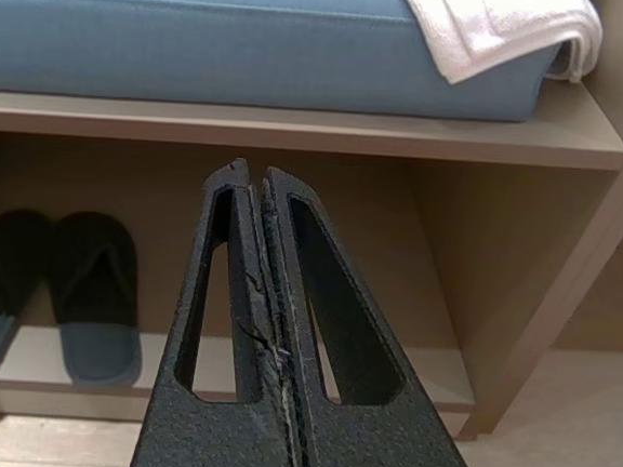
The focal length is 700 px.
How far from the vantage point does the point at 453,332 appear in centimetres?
86.7

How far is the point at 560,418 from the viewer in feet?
2.96

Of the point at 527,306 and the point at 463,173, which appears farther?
the point at 463,173

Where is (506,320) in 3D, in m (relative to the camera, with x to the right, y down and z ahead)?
(0.191, 0.086, 0.740)

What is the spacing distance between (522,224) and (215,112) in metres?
0.35

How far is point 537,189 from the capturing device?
693mm

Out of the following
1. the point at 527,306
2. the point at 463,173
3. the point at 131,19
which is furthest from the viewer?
the point at 463,173

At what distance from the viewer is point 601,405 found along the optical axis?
928 millimetres

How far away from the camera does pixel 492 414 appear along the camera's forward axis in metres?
0.81

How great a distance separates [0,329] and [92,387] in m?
0.12

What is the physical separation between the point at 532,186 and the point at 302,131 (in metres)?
0.28

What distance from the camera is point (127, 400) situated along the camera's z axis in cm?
74.9

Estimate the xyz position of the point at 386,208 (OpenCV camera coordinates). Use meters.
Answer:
(0.099, -0.037, 0.994)

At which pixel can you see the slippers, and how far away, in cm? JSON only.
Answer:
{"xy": [88, 295], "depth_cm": 77.9}

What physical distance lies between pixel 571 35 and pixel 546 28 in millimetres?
21

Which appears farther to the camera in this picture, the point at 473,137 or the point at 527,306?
the point at 527,306

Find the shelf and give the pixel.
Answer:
[209, 372]

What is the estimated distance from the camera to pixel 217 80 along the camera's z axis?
0.51 metres

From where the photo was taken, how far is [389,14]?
19.66 inches
